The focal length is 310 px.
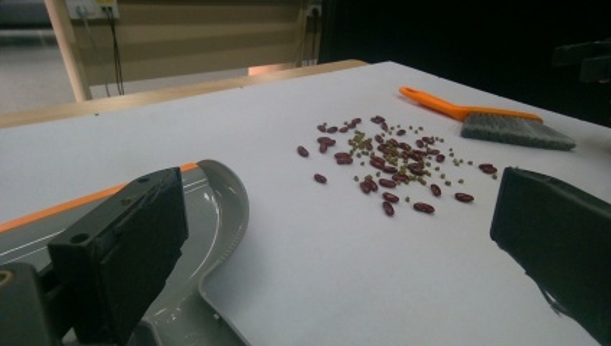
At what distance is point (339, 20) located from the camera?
1.382 meters

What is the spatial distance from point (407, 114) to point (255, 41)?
55.16 inches

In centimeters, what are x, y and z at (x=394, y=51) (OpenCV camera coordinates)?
(31.3, -43.1, 110.2)

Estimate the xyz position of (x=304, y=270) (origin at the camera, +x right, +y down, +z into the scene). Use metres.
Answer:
(-0.001, 0.064, 0.206)

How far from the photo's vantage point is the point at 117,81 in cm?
137.8

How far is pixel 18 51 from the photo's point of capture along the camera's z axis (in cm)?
223.1

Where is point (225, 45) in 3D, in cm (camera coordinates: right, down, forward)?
(-40.3, -64.4, 157.1)

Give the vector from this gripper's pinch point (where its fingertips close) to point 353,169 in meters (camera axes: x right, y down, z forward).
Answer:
(0.039, -0.006, 0.207)

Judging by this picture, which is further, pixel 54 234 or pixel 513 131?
pixel 513 131

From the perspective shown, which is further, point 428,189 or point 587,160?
point 587,160

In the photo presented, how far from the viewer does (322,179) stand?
11.52 inches

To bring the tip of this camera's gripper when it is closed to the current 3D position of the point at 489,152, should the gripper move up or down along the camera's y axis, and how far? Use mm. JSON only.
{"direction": "up", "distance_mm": 28}

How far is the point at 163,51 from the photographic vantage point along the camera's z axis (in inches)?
56.01

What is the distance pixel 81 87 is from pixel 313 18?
1202 millimetres

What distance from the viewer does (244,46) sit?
5.339 ft

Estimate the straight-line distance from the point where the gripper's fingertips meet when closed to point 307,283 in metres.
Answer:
0.110

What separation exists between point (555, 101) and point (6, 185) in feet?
3.040

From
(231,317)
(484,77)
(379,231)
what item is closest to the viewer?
(231,317)

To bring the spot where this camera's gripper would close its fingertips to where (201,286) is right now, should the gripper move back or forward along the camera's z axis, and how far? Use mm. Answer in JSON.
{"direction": "forward", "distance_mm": 61}

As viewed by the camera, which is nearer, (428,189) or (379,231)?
(379,231)

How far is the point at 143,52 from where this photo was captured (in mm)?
1381

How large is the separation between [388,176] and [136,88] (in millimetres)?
1467

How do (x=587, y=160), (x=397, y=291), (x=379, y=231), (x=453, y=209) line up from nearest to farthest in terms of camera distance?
(x=397, y=291), (x=379, y=231), (x=453, y=209), (x=587, y=160)

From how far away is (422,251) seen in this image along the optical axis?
23.1 cm

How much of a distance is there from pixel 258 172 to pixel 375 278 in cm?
14.7

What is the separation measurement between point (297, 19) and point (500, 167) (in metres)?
1.626

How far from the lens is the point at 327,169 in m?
0.314
